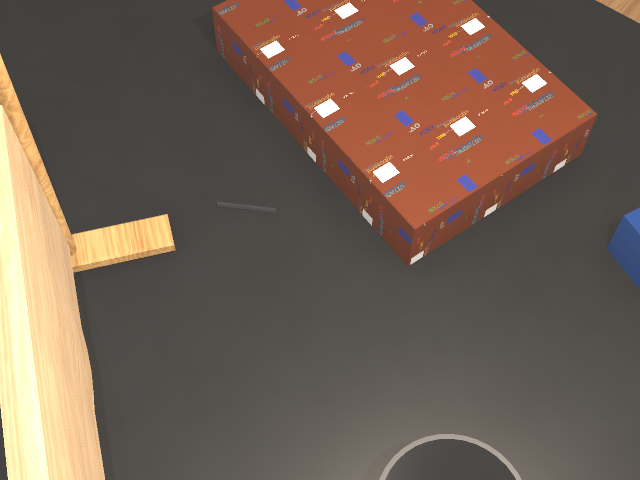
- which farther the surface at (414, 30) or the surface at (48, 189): the surface at (414, 30)
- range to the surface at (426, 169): 0.736m
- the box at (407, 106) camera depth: 0.768m
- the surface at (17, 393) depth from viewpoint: 0.420m
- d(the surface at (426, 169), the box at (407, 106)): 0.063m
